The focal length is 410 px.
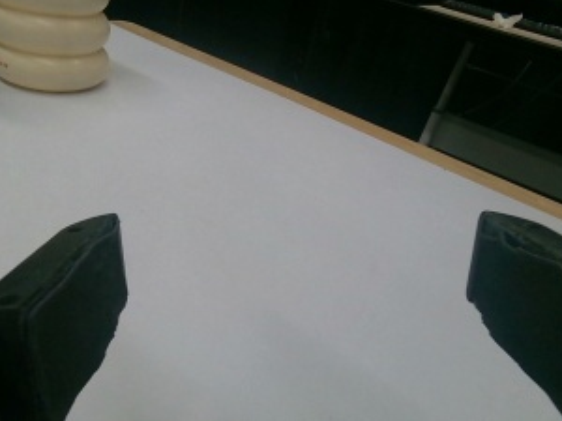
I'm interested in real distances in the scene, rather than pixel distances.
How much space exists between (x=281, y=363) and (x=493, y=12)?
144.2 cm

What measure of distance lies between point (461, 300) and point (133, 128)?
0.274 m

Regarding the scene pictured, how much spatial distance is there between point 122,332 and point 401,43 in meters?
1.604

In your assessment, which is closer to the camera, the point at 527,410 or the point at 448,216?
the point at 527,410

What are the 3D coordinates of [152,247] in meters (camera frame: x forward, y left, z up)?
(0.223, 0.071, -0.021)

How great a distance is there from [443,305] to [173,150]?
0.220 m

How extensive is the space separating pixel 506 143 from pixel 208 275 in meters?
1.650

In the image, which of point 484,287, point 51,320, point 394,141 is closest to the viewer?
point 51,320

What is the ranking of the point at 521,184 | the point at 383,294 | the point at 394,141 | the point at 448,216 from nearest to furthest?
1. the point at 383,294
2. the point at 448,216
3. the point at 394,141
4. the point at 521,184

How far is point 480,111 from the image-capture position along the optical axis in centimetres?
158.9

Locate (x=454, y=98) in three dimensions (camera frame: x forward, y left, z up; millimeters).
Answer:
(1594, -667, 434)

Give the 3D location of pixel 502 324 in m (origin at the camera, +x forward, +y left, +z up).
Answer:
(0.087, -0.046, -0.024)

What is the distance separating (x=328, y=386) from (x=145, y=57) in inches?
17.81

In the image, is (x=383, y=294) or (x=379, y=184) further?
(x=379, y=184)

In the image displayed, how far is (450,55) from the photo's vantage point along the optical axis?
4.980 feet

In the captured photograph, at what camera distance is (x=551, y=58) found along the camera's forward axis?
37.77 inches

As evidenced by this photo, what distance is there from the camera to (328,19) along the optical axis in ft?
4.892

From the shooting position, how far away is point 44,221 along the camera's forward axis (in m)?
0.218

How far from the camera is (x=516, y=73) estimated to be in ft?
4.948

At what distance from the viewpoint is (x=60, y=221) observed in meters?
0.222

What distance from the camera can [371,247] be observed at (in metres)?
0.273

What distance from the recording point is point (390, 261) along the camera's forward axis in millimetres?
266

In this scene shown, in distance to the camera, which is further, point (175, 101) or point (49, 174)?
point (175, 101)
